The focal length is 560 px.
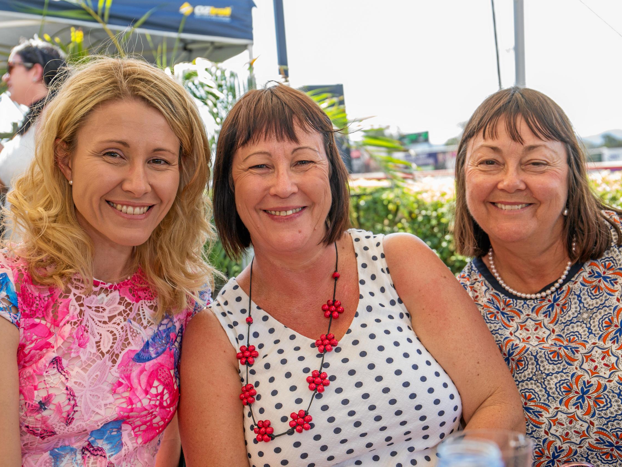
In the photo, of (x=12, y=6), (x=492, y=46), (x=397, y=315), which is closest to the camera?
(x=397, y=315)

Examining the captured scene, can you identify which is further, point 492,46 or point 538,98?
point 492,46

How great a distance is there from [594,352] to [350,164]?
63.8 inches

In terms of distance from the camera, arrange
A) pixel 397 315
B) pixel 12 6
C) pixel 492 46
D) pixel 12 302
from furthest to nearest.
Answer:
pixel 492 46, pixel 12 6, pixel 397 315, pixel 12 302

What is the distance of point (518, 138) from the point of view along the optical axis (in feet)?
5.95

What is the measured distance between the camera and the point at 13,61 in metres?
3.47

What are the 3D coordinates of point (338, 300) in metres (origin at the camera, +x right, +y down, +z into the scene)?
(0.09, 0.22, 1.85)

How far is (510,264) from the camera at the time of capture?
1990 millimetres

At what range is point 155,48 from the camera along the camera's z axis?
4471 mm

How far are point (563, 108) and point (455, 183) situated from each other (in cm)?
46

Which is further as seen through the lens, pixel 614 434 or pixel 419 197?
pixel 419 197

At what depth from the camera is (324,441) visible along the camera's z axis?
1.58 m

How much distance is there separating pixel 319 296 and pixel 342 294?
0.08m

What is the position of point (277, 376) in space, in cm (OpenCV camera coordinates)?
(-10, 43, 169)

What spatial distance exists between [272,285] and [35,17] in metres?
2.98

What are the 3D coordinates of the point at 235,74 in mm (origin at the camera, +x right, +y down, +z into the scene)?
(-523, -1099, 3856)

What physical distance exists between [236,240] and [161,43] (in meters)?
2.94

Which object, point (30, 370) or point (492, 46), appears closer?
point (30, 370)

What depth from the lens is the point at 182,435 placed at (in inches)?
67.1

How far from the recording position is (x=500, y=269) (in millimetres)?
2039

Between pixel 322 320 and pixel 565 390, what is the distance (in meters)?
0.78

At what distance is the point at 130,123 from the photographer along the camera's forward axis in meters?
1.56

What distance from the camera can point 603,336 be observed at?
1.75 m
